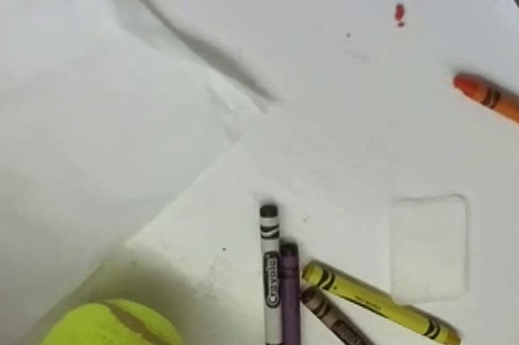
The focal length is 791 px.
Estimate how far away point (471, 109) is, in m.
0.345
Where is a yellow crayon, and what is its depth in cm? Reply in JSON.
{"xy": [383, 302], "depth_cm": 37.2}
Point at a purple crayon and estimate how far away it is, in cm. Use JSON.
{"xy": [289, 329], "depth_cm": 37.1}
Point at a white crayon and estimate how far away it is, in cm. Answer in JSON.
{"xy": [272, 275], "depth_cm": 35.8}
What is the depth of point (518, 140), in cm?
35.3
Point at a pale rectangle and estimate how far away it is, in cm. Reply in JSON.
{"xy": [431, 248], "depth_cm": 36.9}
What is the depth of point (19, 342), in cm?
36.5
